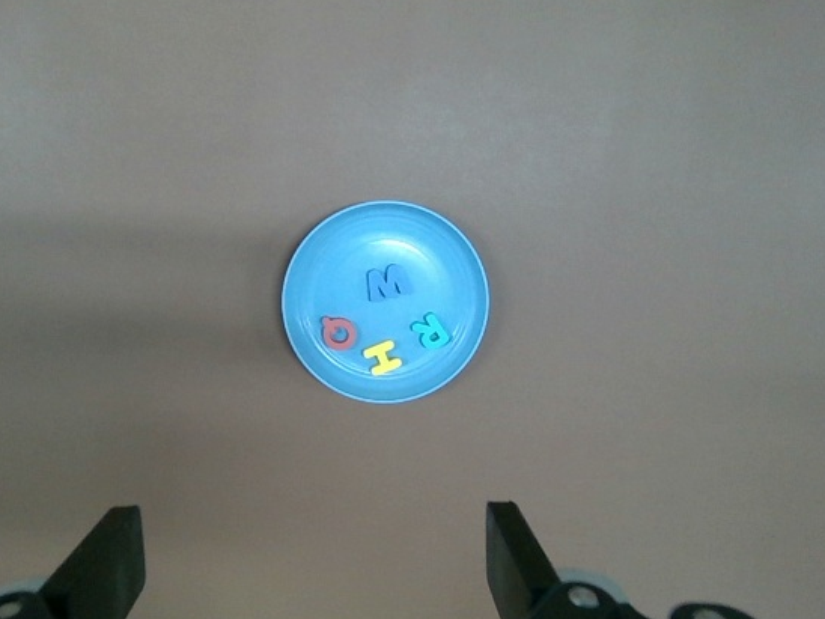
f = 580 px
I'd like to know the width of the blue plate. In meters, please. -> Best guess: 0.197 meters.
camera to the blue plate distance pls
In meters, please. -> I'd say 0.569 meters.
